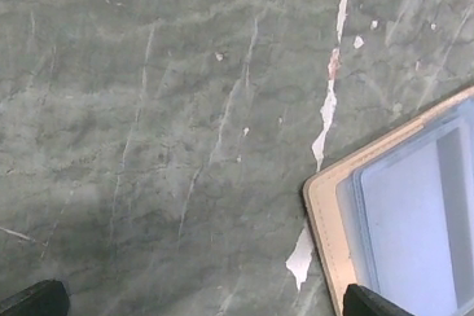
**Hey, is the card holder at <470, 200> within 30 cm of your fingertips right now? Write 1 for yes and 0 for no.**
1

